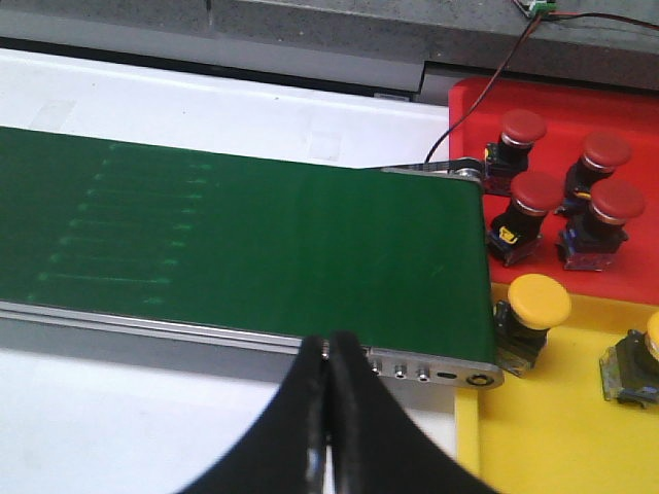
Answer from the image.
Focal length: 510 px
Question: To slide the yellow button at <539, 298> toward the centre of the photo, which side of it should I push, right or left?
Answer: Right

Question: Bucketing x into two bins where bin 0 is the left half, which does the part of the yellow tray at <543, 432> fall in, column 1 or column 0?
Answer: Column 1

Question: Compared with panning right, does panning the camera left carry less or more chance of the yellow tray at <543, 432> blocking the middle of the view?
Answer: Less

